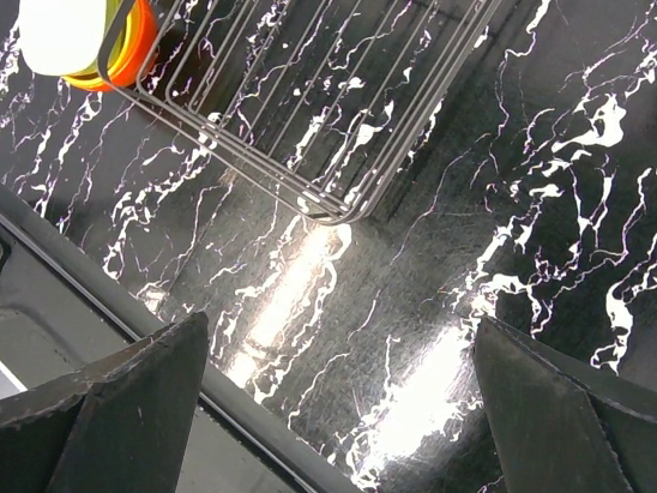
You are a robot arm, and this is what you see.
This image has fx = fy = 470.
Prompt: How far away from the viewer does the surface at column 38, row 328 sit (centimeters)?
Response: 51.7 centimeters.

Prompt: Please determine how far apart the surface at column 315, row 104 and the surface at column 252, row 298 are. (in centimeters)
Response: 18.6 centimeters.

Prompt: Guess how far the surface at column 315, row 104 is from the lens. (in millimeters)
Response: 432 millimeters.

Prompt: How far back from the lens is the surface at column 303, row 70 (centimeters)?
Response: 44.0 centimeters.

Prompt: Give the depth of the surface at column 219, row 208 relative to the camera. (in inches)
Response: 18.0 inches.

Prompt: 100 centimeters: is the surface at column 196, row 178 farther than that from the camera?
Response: No.

